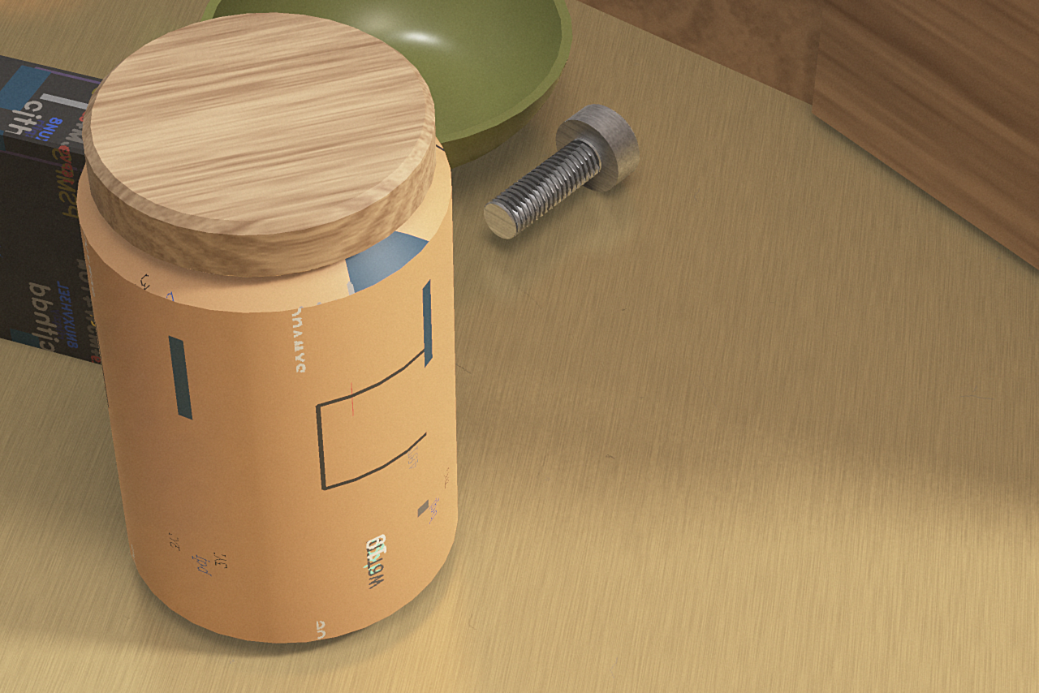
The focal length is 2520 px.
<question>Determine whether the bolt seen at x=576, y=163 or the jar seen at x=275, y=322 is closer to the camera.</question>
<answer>jar</answer>
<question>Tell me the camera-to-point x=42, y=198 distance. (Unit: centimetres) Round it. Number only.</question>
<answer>62</answer>
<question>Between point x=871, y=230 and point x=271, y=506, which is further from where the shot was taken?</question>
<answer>point x=871, y=230</answer>
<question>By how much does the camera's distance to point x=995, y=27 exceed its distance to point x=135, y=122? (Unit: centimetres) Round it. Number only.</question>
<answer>13</answer>
